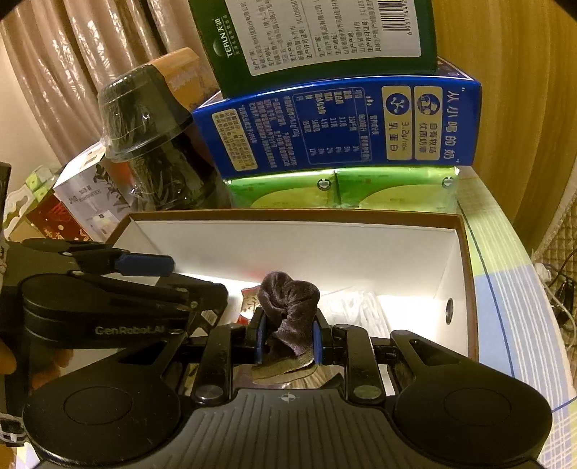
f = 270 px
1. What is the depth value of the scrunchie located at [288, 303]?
about 12.7 centimetres
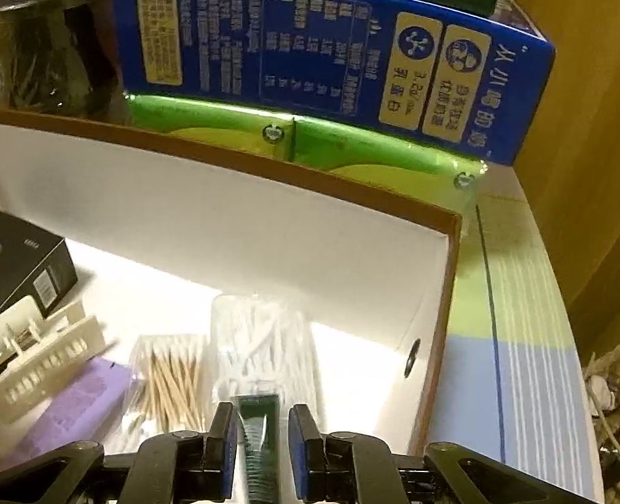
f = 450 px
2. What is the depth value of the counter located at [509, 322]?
about 32.3 centimetres
